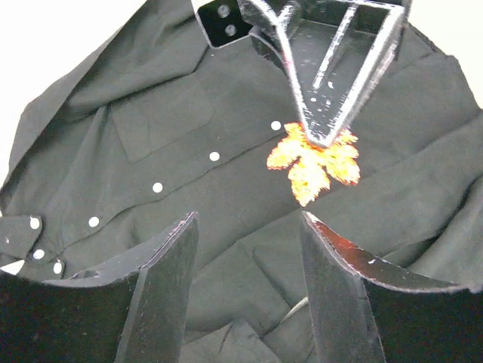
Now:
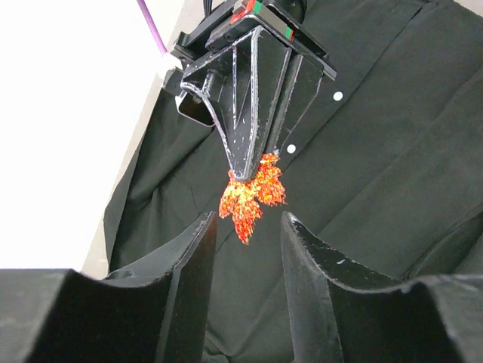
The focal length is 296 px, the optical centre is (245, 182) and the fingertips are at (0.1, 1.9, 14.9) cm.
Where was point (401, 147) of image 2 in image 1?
[382, 165]
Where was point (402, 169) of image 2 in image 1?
[375, 184]
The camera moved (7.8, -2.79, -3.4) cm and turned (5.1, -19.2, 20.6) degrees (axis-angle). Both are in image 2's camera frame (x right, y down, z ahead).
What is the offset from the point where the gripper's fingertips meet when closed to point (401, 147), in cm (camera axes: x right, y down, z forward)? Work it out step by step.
Same point in image 1: (382, 165)
Lens distortion: small
Corrected for the turn = (382, 165) rotated by (-5.1, 19.2, -20.6) degrees = (511, 111)
Parallax in x = 511 - 401 = 110 px
Pixels from centre = 511 - 245 = 266 px
Depth = (focal length * move right - pixels from centre * move ahead) / parallax = (296 * 7.8 - 266 * (-3.4)) / 110 = (2308.8 - (-904.4)) / 110 = 3213.2 / 110 = 29.2 cm
Right of the camera ≈ 15.6 cm
Down from the camera ≈ -3.4 cm
From the fingertips = (right, down, depth) - fingertips = (15.6, -3.4, 29.2) - (0.1, 1.9, 14.9) = (15.5, -5.3, 14.3) cm
Between the fingers? no
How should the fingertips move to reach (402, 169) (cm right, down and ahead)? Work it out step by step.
Same point in image 1: (375, 184)
Lens distortion: small
Corrected for the turn = (375, 184) rotated by (-5.1, 19.2, -20.6) degrees = (512, 136)
Parallax in x = 512 - 402 = 110 px
Pixels from centre = 512 - 245 = 267 px
Depth = (focal length * move right - pixels from centre * move ahead) / parallax = (296 * 7.8 - 267 * (-3.4)) / 110 = (2308.8 - (-907.8)) / 110 = 3216.6 / 110 = 29.2 cm
Right of the camera ≈ 15.6 cm
Down from the camera ≈ -1.2 cm
From the fingertips = (right, down, depth) - fingertips = (15.6, -1.2, 29.2) - (0.1, 1.9, 14.9) = (15.5, -3.1, 14.3) cm
Between the fingers? no
